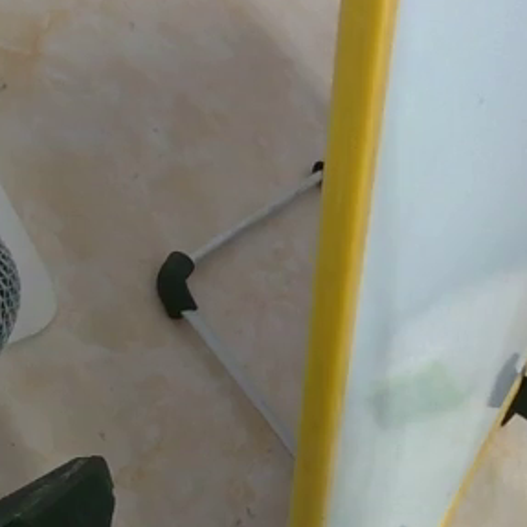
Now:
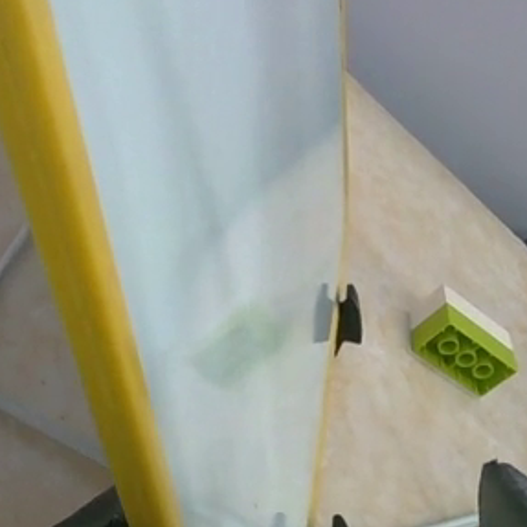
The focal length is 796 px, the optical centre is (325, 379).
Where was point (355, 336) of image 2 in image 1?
out of view
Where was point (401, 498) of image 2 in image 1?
out of view
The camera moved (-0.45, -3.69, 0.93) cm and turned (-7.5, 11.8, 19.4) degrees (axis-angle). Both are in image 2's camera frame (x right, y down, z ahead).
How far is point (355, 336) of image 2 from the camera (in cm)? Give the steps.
In image 1: out of view, so can't triangulate
Estimated depth ≈ 42.0 cm
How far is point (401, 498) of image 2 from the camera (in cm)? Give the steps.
In image 1: out of view, so can't triangulate
Estimated depth ≈ 40.0 cm
